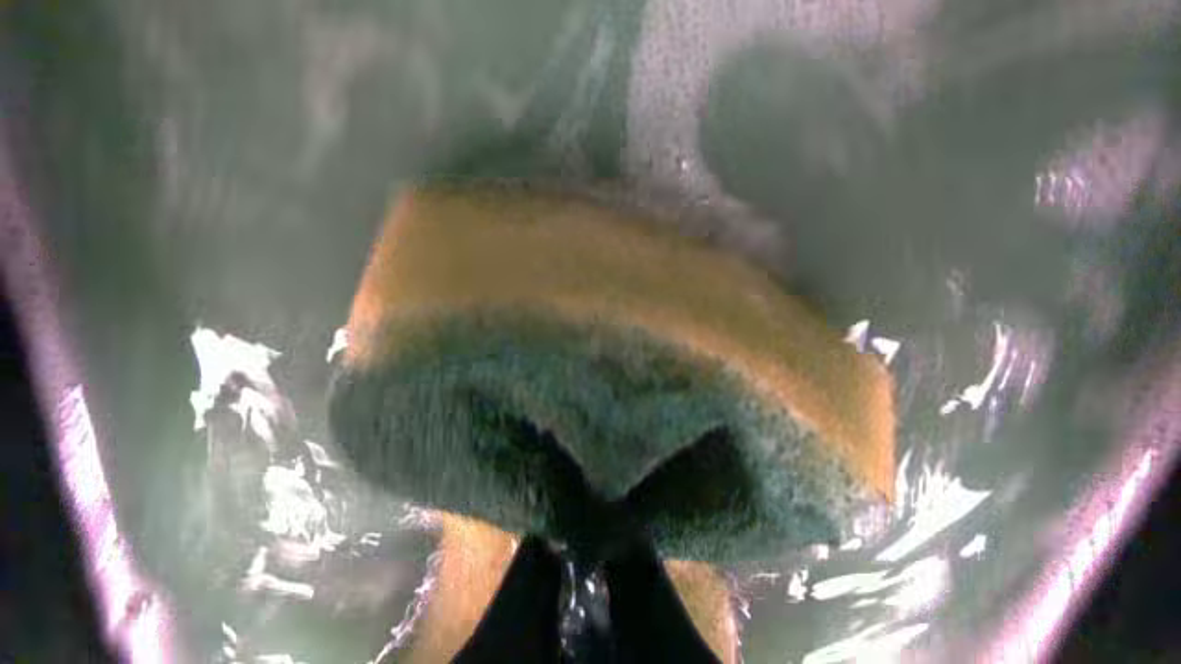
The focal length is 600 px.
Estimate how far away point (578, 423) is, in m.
0.076
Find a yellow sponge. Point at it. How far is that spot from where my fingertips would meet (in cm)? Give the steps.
Where the fingertips would meet: at (590, 544), depth: about 9.5 cm
Yellow sponge: at (609, 349), depth: about 7.1 cm
Forward = object depth - fingertip depth = 7.1 - 9.5 = -2.4 cm
Right of the fingertips: about 0.3 cm
Down from the fingertips: about -3.2 cm
Straight-line distance = sqrt(forward^2 + right^2 + down^2) = sqrt((-2.4)^2 + 0.3^2 + (-3.2)^2) = 4.0 cm
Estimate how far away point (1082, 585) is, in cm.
10.5
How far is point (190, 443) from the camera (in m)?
0.096
